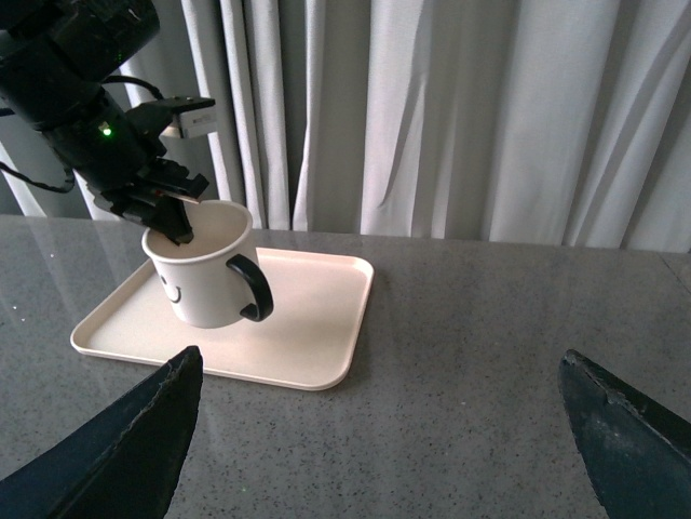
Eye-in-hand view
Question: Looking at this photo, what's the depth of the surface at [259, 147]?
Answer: 60.2 cm.

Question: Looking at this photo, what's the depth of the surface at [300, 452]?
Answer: 34.6 cm.

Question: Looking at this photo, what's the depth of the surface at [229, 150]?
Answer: 60.8 cm.

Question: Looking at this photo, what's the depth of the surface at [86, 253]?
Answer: 62.4 cm.

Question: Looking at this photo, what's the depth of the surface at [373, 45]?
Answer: 49.3 cm.

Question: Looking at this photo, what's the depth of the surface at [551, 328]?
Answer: 46.5 cm.

